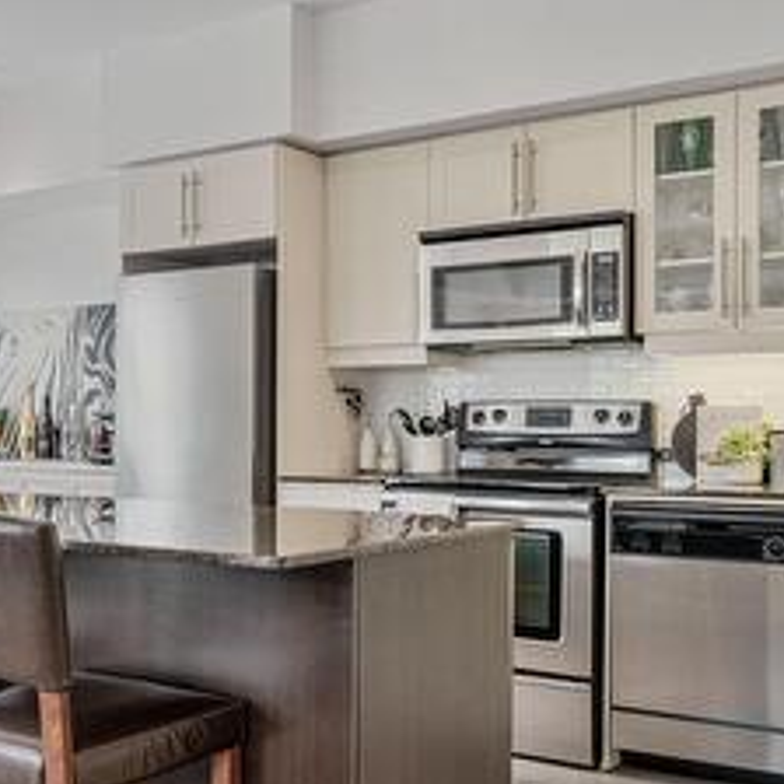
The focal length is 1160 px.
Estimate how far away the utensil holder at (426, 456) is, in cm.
489.5
